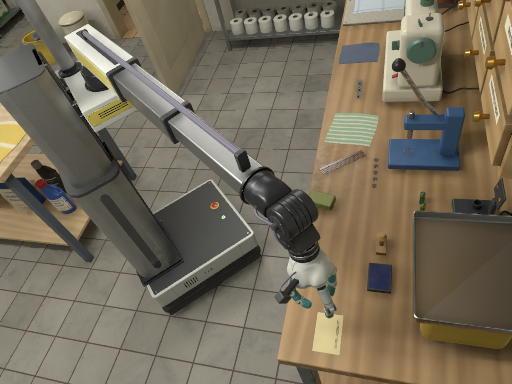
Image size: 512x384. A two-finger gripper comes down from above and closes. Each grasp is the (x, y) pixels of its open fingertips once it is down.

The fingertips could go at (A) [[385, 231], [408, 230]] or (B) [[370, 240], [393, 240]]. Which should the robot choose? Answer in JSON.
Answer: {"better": "B", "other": "misses"}

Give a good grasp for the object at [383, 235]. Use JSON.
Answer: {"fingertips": [[372, 241], [390, 242]]}

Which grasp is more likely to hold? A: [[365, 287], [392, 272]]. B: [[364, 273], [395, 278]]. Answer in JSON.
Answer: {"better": "B", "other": "too_narrow"}

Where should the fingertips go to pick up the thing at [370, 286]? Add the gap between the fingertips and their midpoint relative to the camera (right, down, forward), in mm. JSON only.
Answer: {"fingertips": [[363, 275], [396, 279]], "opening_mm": 84, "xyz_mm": [329, 227, 1080]}

